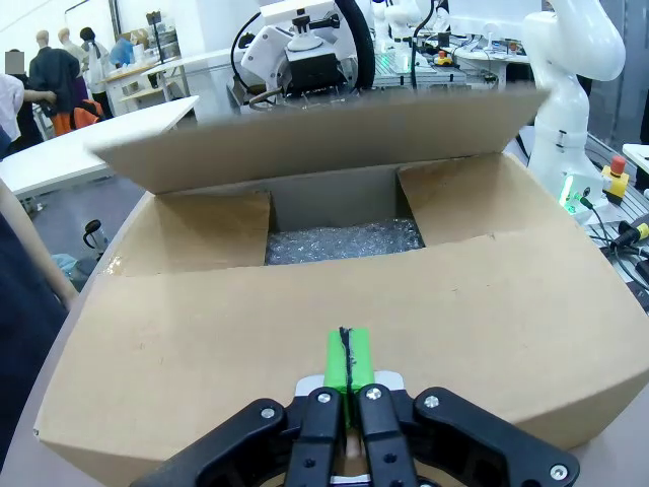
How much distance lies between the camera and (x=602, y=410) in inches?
5.79

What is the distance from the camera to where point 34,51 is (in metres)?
3.17

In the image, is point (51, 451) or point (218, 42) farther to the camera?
point (218, 42)

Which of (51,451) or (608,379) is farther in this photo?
(51,451)

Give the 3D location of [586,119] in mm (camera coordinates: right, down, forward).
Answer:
(500, -245, 538)

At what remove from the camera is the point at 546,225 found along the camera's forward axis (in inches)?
8.90

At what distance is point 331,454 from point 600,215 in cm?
78.5

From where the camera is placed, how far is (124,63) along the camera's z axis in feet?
11.89

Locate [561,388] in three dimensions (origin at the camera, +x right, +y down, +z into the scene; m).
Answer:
(0.110, 0.064, 0.135)

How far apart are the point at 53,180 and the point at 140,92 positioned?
310.6 cm

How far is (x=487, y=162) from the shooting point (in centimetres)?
30.4

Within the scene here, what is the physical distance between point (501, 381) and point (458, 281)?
6.6cm

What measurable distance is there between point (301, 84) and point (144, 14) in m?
4.85

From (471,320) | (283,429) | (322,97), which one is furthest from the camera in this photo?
(322,97)

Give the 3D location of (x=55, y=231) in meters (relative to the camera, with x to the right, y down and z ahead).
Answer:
(-2.157, -0.132, 2.397)

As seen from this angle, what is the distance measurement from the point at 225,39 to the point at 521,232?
3647mm

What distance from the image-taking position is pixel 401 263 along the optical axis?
0.698ft

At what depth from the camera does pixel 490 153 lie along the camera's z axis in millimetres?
310

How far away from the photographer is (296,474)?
0.08 m

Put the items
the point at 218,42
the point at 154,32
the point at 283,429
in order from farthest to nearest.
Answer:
the point at 154,32 → the point at 218,42 → the point at 283,429

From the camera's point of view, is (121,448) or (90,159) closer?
(121,448)

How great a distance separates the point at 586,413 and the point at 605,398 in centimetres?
1.4

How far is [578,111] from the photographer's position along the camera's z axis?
524mm
